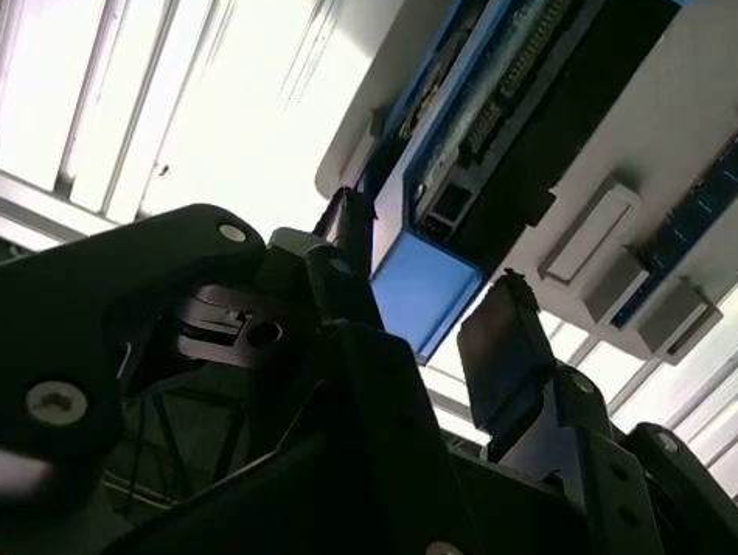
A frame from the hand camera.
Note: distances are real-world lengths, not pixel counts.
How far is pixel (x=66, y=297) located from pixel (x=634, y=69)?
10.9 centimeters
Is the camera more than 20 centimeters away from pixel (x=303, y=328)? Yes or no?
no
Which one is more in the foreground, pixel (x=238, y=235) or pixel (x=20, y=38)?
pixel (x=238, y=235)
